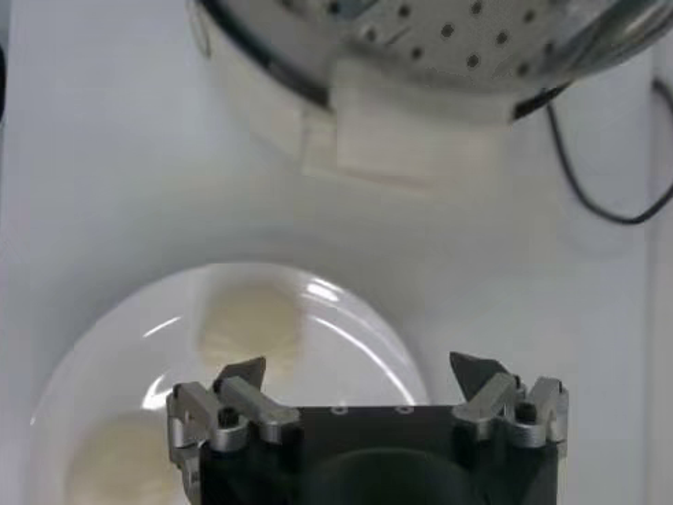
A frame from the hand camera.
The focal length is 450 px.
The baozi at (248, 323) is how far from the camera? The depth is 36.4 centimeters.
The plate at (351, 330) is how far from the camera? The depth is 37.7 centimeters.
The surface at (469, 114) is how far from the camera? The depth is 20.3 centimeters.
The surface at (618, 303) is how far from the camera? The depth is 44.8 centimeters.
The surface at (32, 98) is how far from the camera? The depth is 34.9 centimeters.
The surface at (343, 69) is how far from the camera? The depth is 19.1 centimeters.
